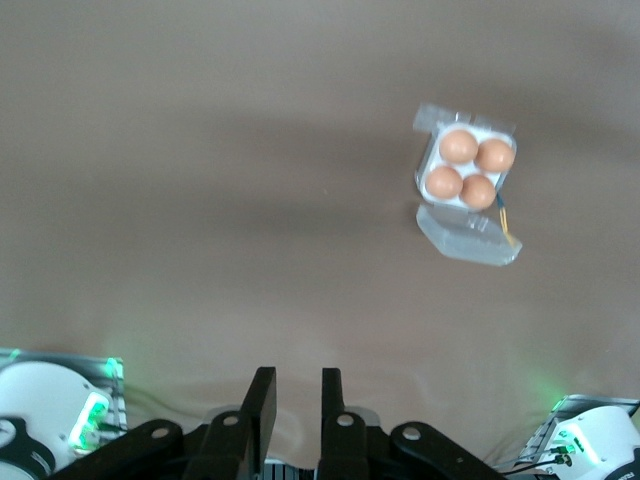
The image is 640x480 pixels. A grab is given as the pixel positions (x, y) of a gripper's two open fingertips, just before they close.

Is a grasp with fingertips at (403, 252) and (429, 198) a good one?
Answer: No

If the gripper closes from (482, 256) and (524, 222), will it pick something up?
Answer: No

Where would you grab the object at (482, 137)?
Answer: [[464, 263], [484, 213]]

